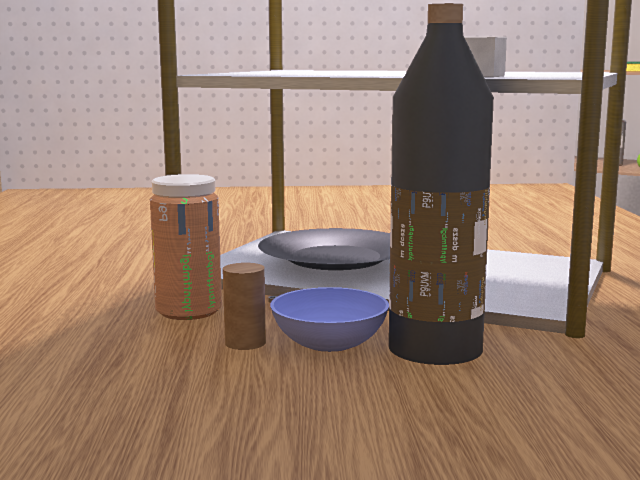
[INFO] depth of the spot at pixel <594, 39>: 73.7 cm.
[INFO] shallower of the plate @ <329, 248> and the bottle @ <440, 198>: The bottle.
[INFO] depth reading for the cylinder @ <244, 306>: 76.1 cm.
